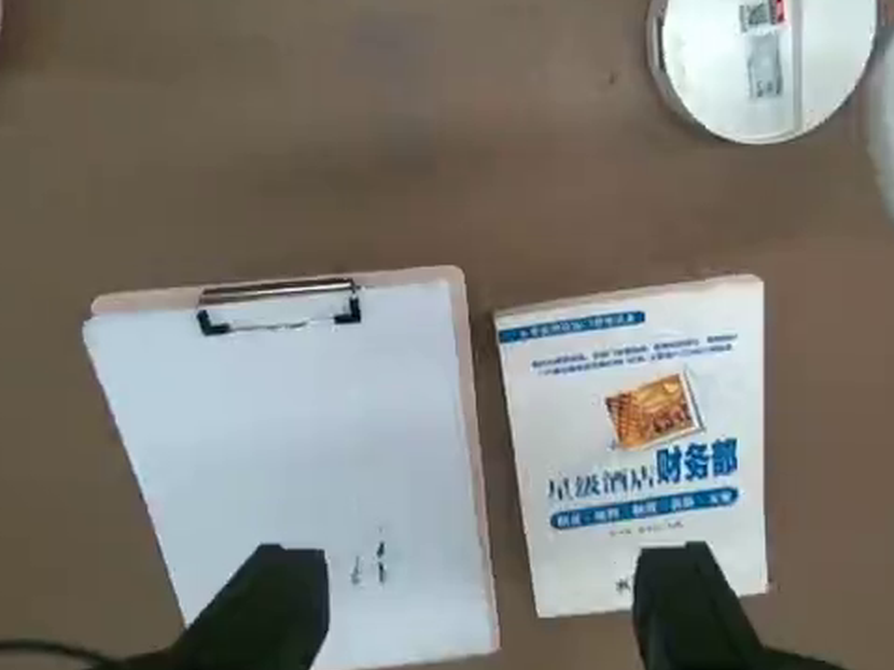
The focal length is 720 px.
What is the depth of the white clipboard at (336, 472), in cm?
47.1
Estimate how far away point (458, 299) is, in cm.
44.5
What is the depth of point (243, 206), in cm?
41.7
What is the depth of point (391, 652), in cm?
54.0
